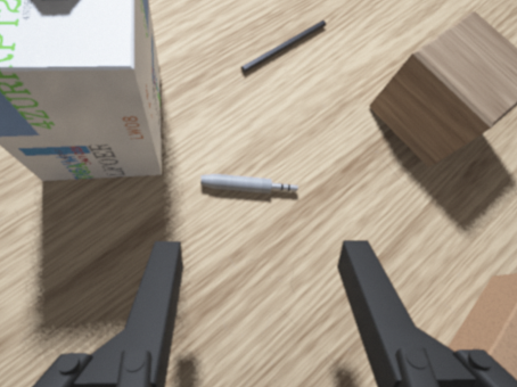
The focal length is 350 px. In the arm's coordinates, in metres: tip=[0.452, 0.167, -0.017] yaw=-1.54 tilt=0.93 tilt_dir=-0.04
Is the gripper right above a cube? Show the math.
Cube: pixel (453, 89)
Spot straight below the gripper: (245, 269)
Gap right in the image ≈ 0.087 m
Gap up in the image ≈ 0.072 m
Image right, in the arm's axes = (cos(yaw), sin(yaw)) = (cos(-1.54), sin(-1.54)) = (0.031, -1.000)
Image up, in the arm's axes = (-sin(yaw), cos(yaw)) = (1.000, 0.031)
Move = gap right × image right + gap up × image up = 0.087 × (0.031, -1.000) + 0.072 × (1.000, 0.031) = (0.075, -0.085) m
Goal = tip + move = (0.452, 0.167) + (0.075, -0.085) = (0.527, 0.082) m
Distance to move = √(0.075² + (-0.085)²) = 0.113 m
Lined up (within 0.02 m)? 0.113 ≥ 0.02, so no
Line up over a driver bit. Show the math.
Driver bit: pixel (282, 47)
Spot straight below the gripper: (245, 269)
Gap right in the image ≈ 0.023 m
Gap up in the image ≈ 0.126 m
Image right, in the arm's axes = (cos(yaw), sin(yaw)) = (cos(-1.54), sin(-1.54)) = (0.031, -1.000)
Image up, in the arm's axes = (-sin(yaw), cos(yaw)) = (1.000, 0.031)
Move = gap right × image right + gap up × image up = 0.023 × (0.031, -1.000) + 0.126 × (1.000, 0.031) = (0.127, -0.019) m
Goal = tip + move = (0.452, 0.167) + (0.127, -0.019) = (0.579, 0.148) m
Distance to move = √(0.127² + (-0.019)²) = 0.128 m
Already lined up (within 0.02 m)? 0.128 ≥ 0.02, so no
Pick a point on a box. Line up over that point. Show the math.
Box: pixel (57, 68)
Spot straight below the gripper: (245, 269)
Gap right in the image ≈ -0.062 m
Gap up in the image ≈ 0.044 m
Image right, in the arm's axes = (cos(yaw), sin(yaw)) = (cos(-1.54), sin(-1.54)) = (0.031, -1.000)
Image up, in the arm's axes = (-sin(yaw), cos(yaw)) = (1.000, 0.031)
Move = gap right × image right + gap up × image up = -0.062 × (0.031, -1.000) + 0.044 × (1.000, 0.031) = (0.042, 0.063) m
Goal = tip + move = (0.452, 0.167) + (0.042, 0.063) = (0.494, 0.230) m
Distance to move = √(0.042² + 0.063²) = 0.076 m
Already lined up (within 0.02 m)? 0.076 ≥ 0.02, so no
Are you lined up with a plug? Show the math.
Plug: pixel (244, 183)
Spot straight below the gripper: (245, 269)
Gap right in the image ≈ -0.001 m
Gap up in the image ≈ 0.040 m
Image right, in the arm's axes = (cos(yaw), sin(yaw)) = (cos(-1.54), sin(-1.54)) = (0.031, -1.000)
Image up, in the arm's axes = (-sin(yaw), cos(yaw)) = (1.000, 0.031)
Move = gap right × image right + gap up × image up = -0.001 × (0.031, -1.000) + 0.040 × (1.000, 0.031) = (0.040, 0.002) m
Goal = tip + move = (0.452, 0.167) + (0.040, 0.002) = (0.492, 0.169) m
Distance to move = √(0.040² + 0.002²) = 0.040 m
Lined up (within 0.02 m)? 0.040 ≥ 0.02, so no
